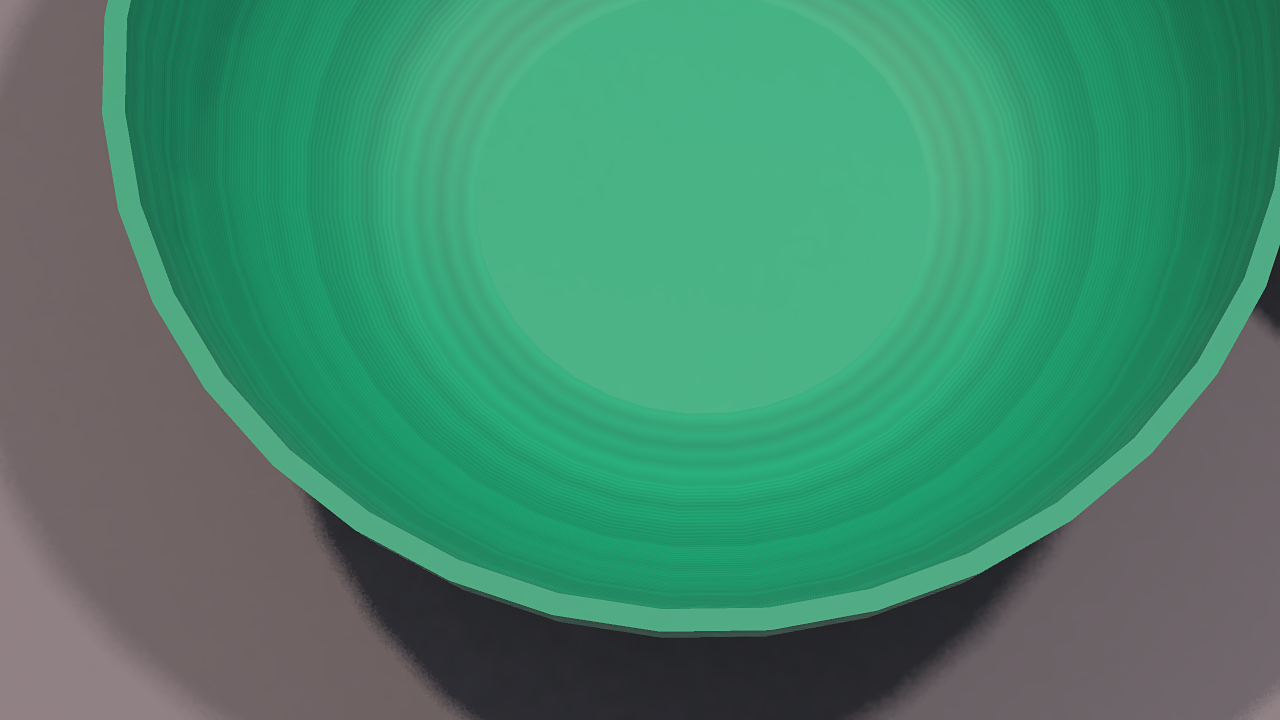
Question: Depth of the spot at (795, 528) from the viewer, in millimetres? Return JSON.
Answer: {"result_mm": 719}

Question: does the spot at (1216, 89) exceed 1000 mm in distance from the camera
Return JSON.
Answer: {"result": false}

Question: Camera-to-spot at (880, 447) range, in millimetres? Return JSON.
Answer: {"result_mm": 729}

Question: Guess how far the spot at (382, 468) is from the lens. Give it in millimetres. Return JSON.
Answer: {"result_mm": 709}

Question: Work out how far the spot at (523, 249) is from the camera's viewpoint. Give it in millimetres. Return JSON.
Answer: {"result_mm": 743}

